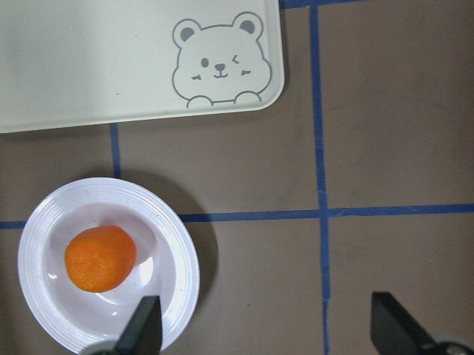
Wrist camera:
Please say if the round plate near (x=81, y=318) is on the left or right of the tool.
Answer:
Left, no doubt.
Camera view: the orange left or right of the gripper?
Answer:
left
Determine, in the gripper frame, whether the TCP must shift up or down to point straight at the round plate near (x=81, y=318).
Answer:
It's down in the gripper's frame.
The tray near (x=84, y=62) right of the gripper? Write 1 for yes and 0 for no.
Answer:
0
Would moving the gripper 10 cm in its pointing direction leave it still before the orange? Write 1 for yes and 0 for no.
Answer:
1
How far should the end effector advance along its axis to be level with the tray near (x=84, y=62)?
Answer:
That'd be 26.8 cm.
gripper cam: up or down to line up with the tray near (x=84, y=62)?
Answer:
Up, in its own frame.
